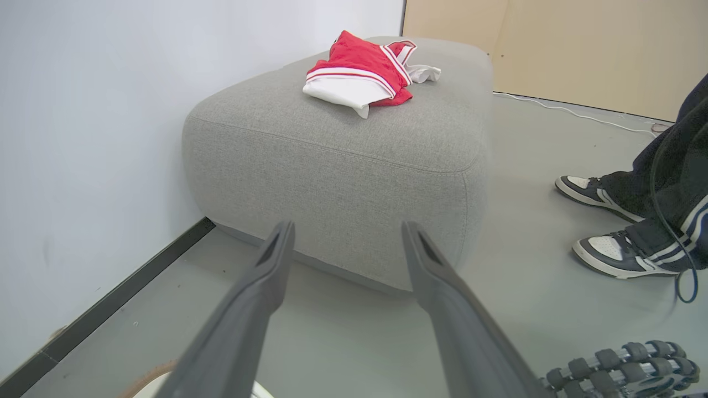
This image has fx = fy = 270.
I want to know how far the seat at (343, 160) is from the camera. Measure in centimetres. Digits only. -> 37.9
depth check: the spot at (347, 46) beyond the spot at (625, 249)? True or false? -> false
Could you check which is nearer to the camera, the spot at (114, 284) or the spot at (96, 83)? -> spot at (96, 83)
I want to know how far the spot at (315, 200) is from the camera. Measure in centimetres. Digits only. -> 41.3
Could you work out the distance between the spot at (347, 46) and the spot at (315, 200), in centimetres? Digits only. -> 25.5
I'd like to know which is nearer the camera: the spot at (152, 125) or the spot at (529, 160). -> spot at (152, 125)
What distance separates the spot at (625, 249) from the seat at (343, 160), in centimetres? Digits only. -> 73.9
